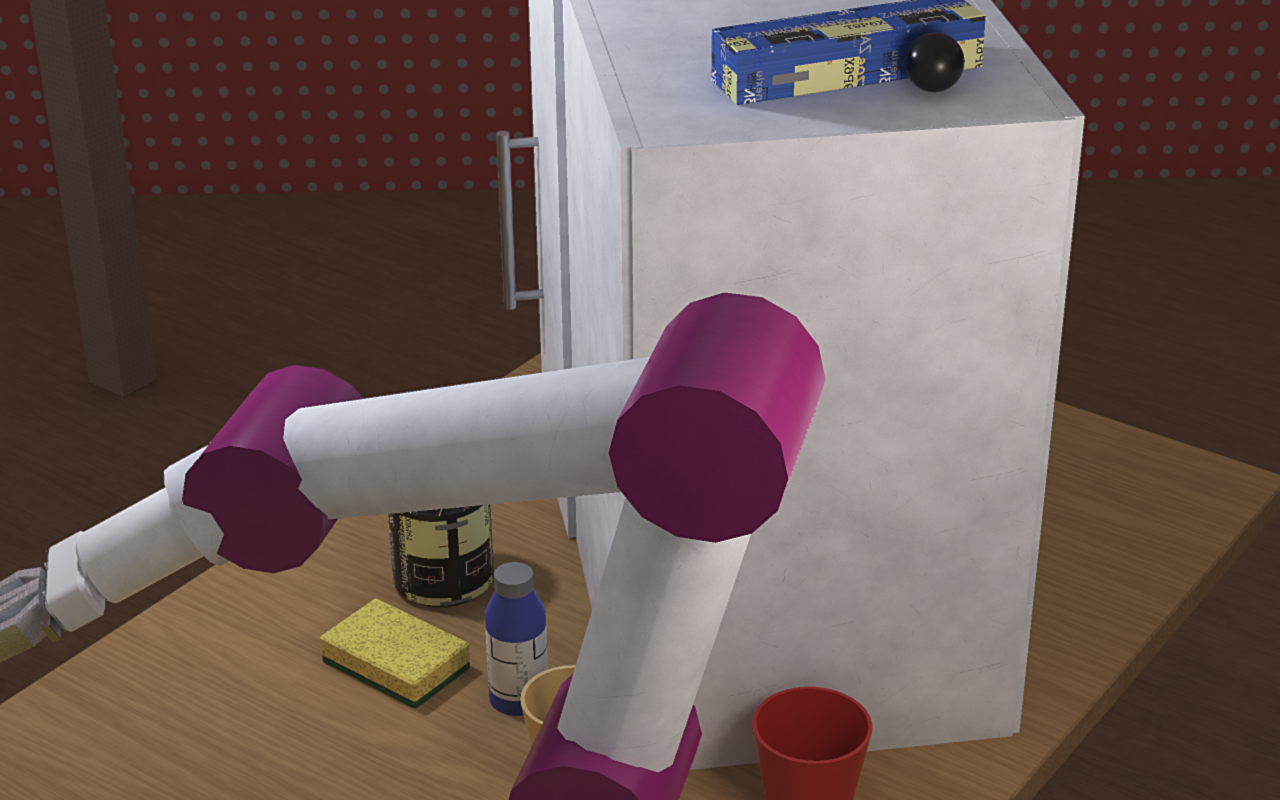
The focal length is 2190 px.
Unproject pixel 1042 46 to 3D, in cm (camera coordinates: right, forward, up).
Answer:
(82.6, 449.2, 72.6)

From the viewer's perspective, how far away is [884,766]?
1.674 meters

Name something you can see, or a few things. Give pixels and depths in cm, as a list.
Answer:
- box [836, 48]: 146.5 cm
- ball [934, 62]: 145.0 cm

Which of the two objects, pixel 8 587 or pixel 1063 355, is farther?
pixel 1063 355

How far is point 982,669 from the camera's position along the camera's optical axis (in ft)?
5.461

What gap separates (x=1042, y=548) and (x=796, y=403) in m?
0.785

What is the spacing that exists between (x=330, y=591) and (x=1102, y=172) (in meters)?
3.103

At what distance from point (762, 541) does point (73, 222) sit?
96.95 inches

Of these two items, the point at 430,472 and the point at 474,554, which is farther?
the point at 474,554

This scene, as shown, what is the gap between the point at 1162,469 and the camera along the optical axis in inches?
79.93

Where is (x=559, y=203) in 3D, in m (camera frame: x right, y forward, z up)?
(-0.065, 1.768, 0.159)

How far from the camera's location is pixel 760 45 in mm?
1448

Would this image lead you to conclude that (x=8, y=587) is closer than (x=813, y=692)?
Yes

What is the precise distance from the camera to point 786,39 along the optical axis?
1457 millimetres

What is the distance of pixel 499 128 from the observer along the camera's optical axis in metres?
4.556

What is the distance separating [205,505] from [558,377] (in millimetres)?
302

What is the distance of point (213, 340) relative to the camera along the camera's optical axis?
4.075m

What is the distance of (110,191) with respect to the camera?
3716mm
